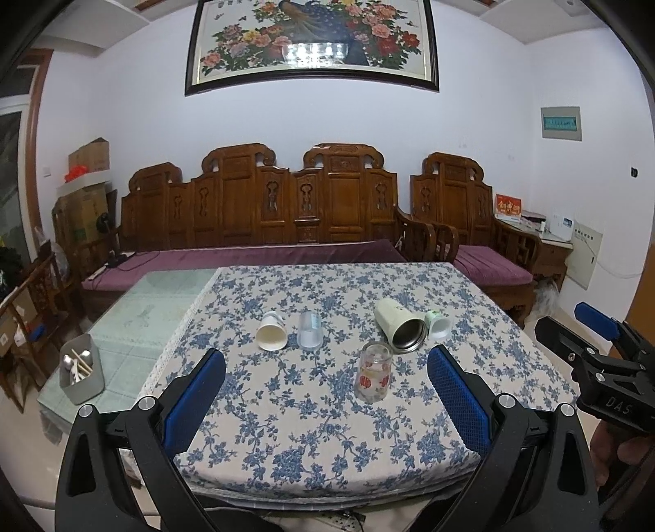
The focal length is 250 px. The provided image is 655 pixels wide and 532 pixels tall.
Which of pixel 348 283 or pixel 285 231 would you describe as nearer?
pixel 348 283

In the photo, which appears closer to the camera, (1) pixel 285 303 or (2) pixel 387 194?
(1) pixel 285 303

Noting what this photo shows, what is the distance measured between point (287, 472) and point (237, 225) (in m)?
1.527

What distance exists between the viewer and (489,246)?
1618mm

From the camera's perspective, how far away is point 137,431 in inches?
1.96

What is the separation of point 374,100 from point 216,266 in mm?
1451

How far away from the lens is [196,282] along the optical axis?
0.854 m

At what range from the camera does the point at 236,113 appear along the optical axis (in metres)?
1.349

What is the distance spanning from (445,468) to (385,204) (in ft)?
5.014

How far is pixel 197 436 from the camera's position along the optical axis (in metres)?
0.328

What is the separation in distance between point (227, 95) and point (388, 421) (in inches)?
75.64

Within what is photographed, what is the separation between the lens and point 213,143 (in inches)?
55.92

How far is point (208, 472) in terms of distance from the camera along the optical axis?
27.1 centimetres

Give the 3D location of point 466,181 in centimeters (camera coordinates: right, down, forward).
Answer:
(102.1, -70.7, 154.1)

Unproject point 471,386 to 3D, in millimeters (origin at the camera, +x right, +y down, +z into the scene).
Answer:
(55, 41, 78)

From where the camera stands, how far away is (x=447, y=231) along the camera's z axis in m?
1.108

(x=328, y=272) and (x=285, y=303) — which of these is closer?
(x=285, y=303)

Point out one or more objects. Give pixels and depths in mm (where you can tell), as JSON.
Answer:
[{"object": "white paper cup", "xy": [271, 332], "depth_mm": 539}, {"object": "cream metal-lined tumbler", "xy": [399, 325]}, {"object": "carved wooden sofa", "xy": [262, 213], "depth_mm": 1561}, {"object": "grey utensil holder", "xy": [81, 375]}, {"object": "clear plastic cup", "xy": [310, 330]}, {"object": "blue-flowered tablecloth", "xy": [311, 418], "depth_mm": 391}]
